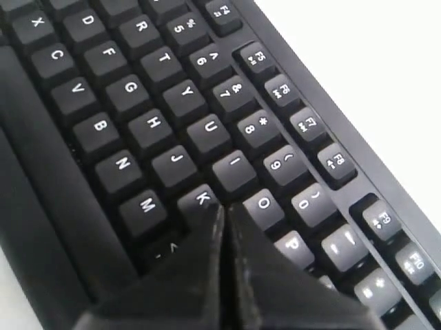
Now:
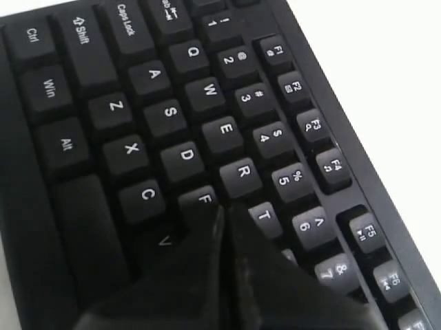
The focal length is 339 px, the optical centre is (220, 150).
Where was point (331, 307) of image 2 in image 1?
on the gripper
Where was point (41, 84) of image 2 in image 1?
out of view
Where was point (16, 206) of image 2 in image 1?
out of view
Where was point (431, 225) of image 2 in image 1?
[332, 63]
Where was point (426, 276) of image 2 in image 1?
[315, 86]
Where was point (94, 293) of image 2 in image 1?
[21, 134]
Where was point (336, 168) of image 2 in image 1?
[225, 12]
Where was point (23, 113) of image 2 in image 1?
out of view
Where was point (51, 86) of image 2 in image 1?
out of view
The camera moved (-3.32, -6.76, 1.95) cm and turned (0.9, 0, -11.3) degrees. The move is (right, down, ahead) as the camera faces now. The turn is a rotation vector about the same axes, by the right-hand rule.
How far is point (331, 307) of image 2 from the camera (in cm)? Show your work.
Same point in image 1: it moves with the camera, so can't triangulate
Depth by eye ≈ 5.5 cm
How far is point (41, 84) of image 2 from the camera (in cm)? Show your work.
Same point in image 1: out of view, so can't triangulate
Depth by eye ≈ 13.4 cm
